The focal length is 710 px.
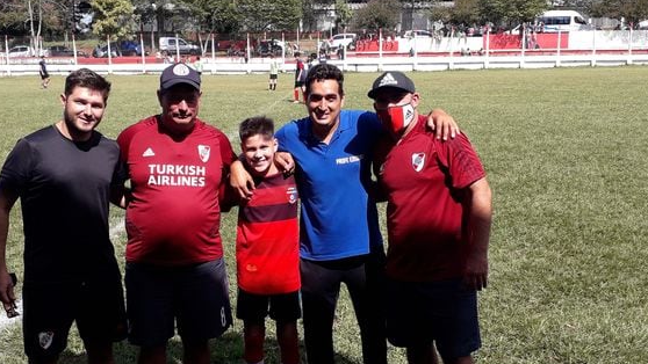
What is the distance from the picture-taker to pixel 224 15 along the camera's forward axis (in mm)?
63973

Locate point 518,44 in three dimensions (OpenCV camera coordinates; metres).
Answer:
(15.00, -10.60, 55.78)

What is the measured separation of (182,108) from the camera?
337 cm

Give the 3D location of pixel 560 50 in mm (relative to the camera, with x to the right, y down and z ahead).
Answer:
(14808, -8246, 45339)

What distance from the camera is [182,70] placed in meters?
3.47

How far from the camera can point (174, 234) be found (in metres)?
3.37

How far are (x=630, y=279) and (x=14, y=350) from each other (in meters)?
4.63

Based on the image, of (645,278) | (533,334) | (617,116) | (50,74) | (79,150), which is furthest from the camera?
(50,74)

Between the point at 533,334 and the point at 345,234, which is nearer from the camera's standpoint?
the point at 345,234

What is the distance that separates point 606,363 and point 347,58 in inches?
1607

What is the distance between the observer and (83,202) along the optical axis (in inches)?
126

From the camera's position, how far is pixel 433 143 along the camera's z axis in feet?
10.6

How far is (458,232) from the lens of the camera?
128 inches

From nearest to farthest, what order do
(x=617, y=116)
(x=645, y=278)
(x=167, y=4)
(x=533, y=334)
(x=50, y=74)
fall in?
(x=533, y=334), (x=645, y=278), (x=617, y=116), (x=50, y=74), (x=167, y=4)

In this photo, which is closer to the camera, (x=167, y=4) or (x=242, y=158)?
(x=242, y=158)

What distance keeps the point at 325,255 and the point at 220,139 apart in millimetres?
784

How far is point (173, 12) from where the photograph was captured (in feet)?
231

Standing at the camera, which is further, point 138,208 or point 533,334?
point 533,334

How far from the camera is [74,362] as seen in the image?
446 centimetres

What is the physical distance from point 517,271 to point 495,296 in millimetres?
636

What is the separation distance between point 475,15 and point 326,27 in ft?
56.8

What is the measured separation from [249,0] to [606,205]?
58268mm

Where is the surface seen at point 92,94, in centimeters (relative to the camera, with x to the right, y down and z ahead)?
(-104, -39, 322)
